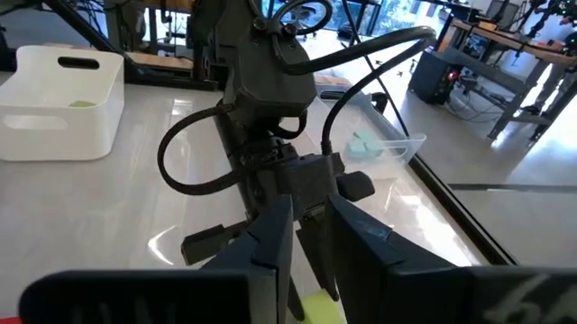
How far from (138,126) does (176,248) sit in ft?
0.808

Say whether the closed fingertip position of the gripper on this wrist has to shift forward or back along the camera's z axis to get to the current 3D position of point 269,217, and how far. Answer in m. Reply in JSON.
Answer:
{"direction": "back", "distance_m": 0.025}

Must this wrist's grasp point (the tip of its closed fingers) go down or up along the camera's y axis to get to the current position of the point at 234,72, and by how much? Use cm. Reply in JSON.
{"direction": "up", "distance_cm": 7.9}

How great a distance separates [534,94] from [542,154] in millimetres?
784

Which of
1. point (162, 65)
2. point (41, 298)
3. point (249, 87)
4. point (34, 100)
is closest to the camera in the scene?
point (41, 298)

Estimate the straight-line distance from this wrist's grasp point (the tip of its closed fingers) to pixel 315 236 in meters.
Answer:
0.158

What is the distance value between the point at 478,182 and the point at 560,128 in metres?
2.207

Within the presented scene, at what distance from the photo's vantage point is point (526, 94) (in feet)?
8.799

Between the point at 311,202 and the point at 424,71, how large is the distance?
3545 mm

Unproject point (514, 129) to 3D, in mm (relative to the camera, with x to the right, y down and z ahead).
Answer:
(2431, -317, 3092)

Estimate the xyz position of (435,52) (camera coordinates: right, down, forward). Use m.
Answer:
(1.658, -1.181, 3.227)

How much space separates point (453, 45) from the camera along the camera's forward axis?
3399 millimetres

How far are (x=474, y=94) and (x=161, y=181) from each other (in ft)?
12.475

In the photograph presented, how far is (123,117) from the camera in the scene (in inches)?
18.55

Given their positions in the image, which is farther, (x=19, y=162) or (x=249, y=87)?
(x=19, y=162)

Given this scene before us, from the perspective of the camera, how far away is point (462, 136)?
2705mm

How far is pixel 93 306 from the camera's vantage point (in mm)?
35

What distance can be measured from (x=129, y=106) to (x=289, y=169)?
411 millimetres

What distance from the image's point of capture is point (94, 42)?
52.1 centimetres

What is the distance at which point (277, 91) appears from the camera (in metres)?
0.199

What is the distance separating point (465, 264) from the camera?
356 millimetres

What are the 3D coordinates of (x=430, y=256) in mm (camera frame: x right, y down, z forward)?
(31, 21, 62)

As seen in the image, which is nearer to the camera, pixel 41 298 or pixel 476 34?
pixel 41 298

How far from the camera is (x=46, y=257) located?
0.266 meters

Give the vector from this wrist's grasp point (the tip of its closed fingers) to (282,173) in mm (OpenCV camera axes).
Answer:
(-13, -8, 101)

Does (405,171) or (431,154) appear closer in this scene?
(405,171)

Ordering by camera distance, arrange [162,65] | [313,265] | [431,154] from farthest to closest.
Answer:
[431,154] → [162,65] → [313,265]
